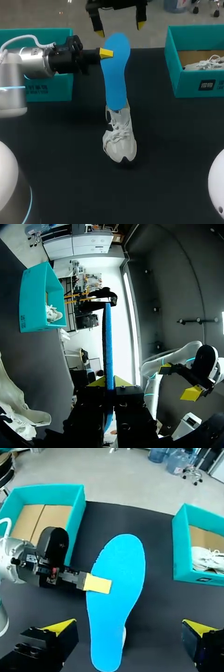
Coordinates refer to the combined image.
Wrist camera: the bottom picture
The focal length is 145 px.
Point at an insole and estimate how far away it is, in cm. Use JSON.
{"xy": [115, 600], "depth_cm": 22.6}
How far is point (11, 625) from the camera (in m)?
0.416
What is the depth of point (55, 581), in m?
0.215
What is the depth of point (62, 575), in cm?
21.7
